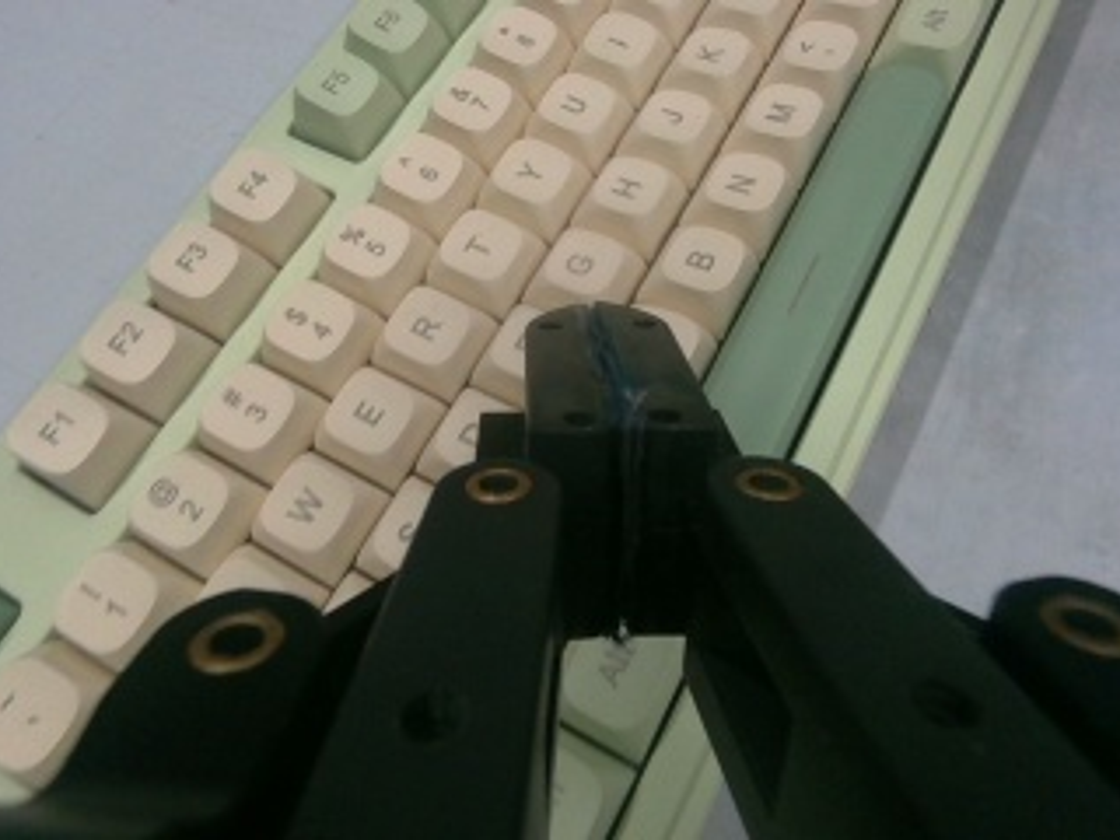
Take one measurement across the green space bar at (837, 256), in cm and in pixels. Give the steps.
Actual size ≈ 1.7 cm
Edges: (783, 232), (869, 271)
Size in the image = √((869 - 783)² + (271 - 232)²) = 94 px
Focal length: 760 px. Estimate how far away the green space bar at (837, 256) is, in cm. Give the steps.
Depth = focal length × actual size / size in the image = 760 × 1.7 / 94 = 13.7 cm
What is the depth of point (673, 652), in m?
0.11
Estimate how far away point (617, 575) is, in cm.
8.6
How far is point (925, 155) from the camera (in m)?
0.15
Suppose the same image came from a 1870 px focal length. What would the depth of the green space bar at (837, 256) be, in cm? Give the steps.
Depth = focal length × actual size / size in the image = 1870 × 1.7 / 94 = 33.8 cm
